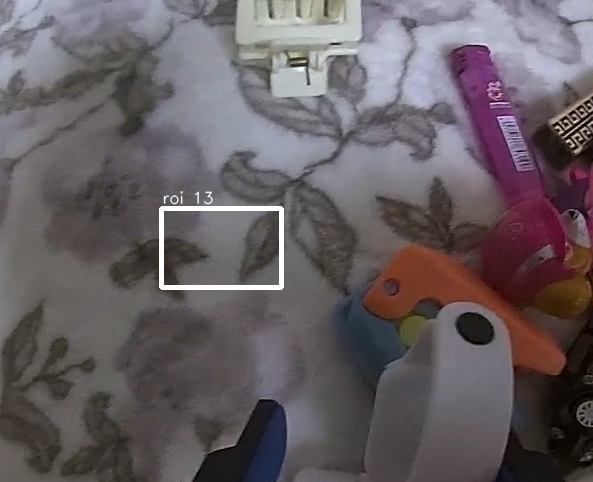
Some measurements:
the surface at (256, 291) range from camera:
16 cm
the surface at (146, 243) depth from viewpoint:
16 cm
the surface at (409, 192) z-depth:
17 cm
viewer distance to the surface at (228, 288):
16 cm
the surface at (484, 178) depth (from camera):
17 cm
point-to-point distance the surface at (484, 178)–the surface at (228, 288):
11 cm
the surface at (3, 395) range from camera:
14 cm
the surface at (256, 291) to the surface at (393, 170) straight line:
7 cm
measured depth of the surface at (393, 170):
17 cm
